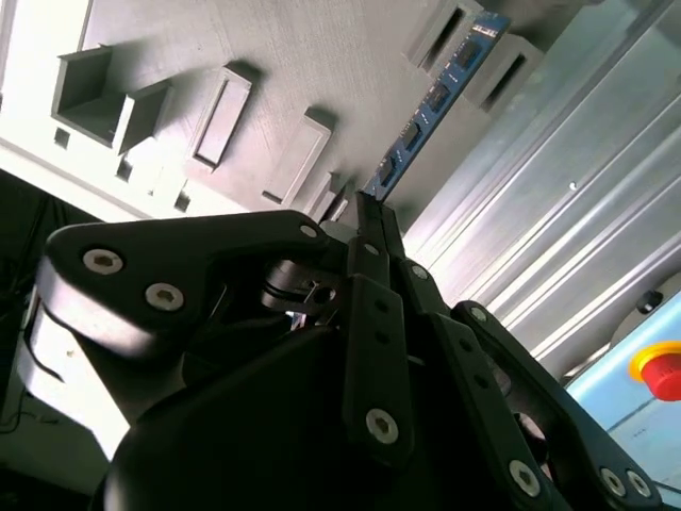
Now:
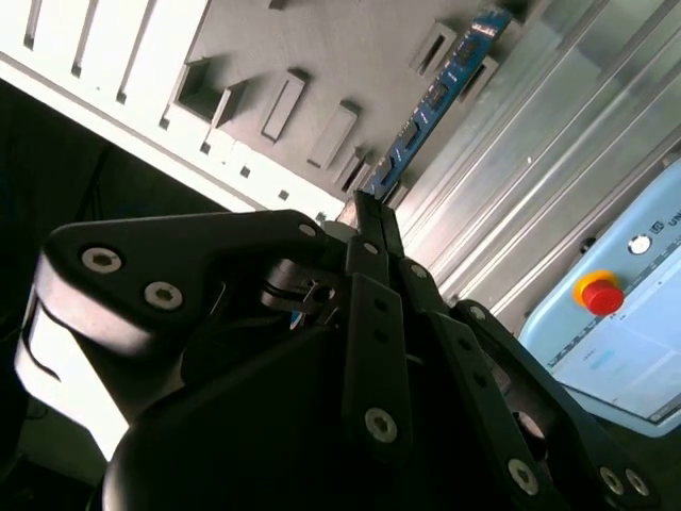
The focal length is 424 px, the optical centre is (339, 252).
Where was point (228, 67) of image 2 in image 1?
[140, 59]
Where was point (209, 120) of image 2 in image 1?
[107, 142]
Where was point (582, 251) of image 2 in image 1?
[643, 311]
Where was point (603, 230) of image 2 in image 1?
[673, 285]
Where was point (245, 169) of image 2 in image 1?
[182, 200]
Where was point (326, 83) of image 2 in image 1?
[285, 81]
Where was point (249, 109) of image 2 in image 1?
[175, 121]
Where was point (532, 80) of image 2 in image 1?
[588, 75]
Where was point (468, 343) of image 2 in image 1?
on the gripper
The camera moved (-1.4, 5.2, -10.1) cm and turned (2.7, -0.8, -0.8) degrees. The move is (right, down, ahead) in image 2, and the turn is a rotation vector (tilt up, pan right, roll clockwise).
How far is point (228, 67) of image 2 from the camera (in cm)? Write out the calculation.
In image 1: (140, 59)
Lens distortion: small
With the camera's turn undone = (140, 59) rotated by (-2.7, 0.8, 0.8) degrees = (154, 81)
Parallax in x = 154 - 228 = -74 px
Pixels from centre = 154 - 339 = -185 px
Depth = (focal length * move right - pixels from centre * move ahead) / parallax = (424 * (-1.4) - (-185) * (-10.1)) / (-74) = (-593.6 - 1868.5) / (-74) = -2462.1 / (-74) = 33.3 cm
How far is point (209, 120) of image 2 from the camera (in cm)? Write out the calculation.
In image 1: (107, 142)
Lens distortion: small
With the camera's turn undone = (107, 142) rotated by (-2.7, 0.8, 0.8) degrees = (119, 161)
Parallax in x = 119 - 209 = -90 px
Pixels from centre = 119 - 339 = -220 px
Depth = (focal length * move right - pixels from centre * move ahead) / parallax = (424 * (-1.4) - (-220) * (-10.1)) / (-90) = (-593.6 - 2222) / (-90) = -2815.6 / (-90) = 31.3 cm
